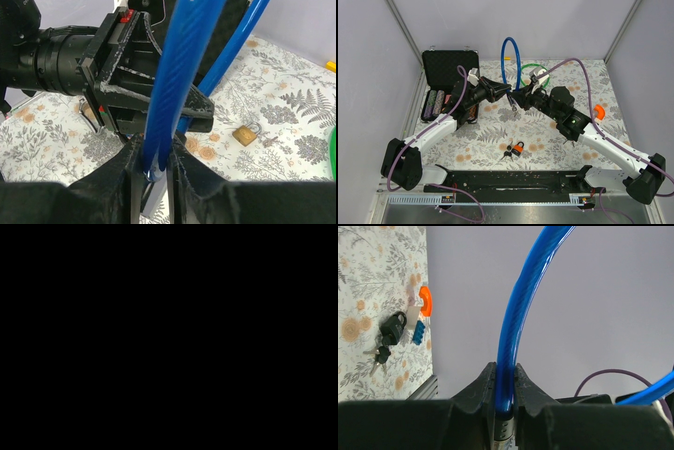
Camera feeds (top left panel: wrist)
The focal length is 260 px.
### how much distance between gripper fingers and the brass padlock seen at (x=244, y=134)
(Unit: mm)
396 millimeters

